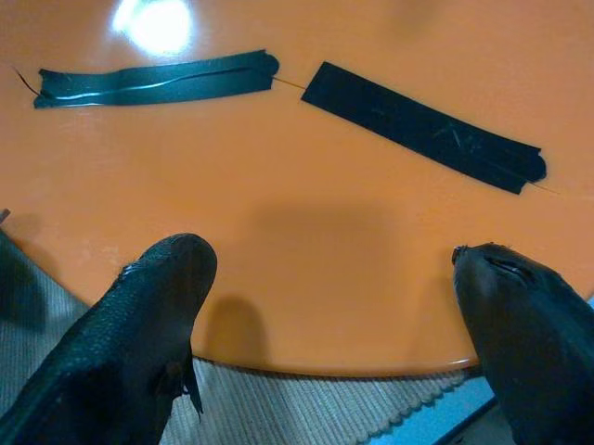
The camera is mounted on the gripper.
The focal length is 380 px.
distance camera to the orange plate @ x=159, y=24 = 18.7 cm
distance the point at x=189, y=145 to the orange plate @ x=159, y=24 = 8.4 cm
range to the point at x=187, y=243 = 9.0 cm
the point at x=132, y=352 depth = 6.1 cm
